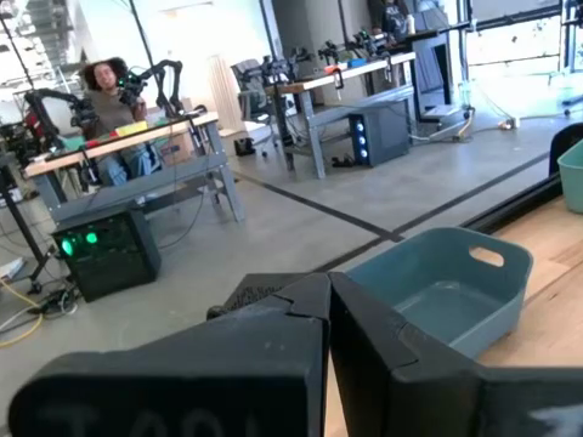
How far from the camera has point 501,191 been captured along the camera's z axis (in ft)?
8.258

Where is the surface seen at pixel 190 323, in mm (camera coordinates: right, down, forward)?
(-505, 523, 1944)

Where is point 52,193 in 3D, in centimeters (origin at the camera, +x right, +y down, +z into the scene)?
(-145.8, -15.2, 237.6)

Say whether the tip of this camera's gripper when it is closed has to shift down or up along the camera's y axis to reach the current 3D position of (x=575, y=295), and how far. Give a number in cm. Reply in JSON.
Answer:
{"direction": "down", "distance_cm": 4.5}

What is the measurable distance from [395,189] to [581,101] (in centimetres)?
228.5

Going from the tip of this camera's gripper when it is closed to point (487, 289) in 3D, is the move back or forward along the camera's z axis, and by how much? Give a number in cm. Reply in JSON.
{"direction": "forward", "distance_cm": 23.8}

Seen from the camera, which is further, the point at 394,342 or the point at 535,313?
the point at 535,313

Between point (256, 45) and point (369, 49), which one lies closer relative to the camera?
point (369, 49)

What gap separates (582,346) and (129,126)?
2777 millimetres

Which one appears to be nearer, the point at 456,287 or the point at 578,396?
the point at 578,396

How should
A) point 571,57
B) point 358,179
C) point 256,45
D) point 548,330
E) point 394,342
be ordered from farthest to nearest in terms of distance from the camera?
1. point 256,45
2. point 571,57
3. point 358,179
4. point 548,330
5. point 394,342

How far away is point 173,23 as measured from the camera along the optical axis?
462.0cm

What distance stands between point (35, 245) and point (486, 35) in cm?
518.7

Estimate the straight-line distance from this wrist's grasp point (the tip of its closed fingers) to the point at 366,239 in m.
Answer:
2.264

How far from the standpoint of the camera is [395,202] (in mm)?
2751

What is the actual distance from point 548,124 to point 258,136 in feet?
10.309

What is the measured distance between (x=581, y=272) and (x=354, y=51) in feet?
12.445

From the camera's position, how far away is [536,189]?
1.627 feet

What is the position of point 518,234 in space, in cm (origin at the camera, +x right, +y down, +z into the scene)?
(25.4, 1.8, 44.0)

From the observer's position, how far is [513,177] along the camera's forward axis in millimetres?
2649

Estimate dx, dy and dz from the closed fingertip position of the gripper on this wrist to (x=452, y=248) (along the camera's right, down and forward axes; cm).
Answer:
(14.1, 0.8, 25.7)

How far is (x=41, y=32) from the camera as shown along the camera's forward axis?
4401 mm

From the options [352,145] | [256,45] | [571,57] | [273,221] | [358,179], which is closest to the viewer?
[273,221]

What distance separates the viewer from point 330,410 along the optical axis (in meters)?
0.279

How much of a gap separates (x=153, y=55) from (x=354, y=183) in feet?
9.855

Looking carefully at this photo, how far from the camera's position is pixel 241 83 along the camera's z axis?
14.926ft

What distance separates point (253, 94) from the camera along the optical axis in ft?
14.753
